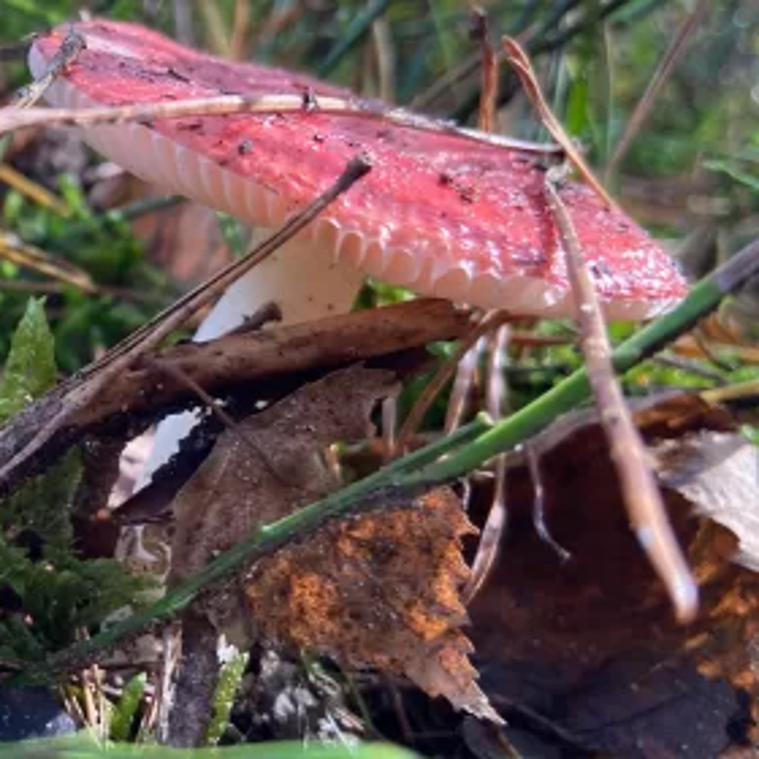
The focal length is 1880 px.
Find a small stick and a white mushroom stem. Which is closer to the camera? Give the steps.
Small stick: at (139, 345), depth ≈ 16.9 cm
White mushroom stem: at (258, 288), depth ≈ 19.3 cm
Comparison: 16.9 < 19.3
Closer to the camera: small stick
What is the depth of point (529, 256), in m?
0.163
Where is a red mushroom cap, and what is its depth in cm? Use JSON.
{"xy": [388, 212], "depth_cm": 16.2}
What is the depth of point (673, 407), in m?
0.203
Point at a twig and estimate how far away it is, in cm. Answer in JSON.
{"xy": [12, 440], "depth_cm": 16.3}
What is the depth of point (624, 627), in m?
0.195
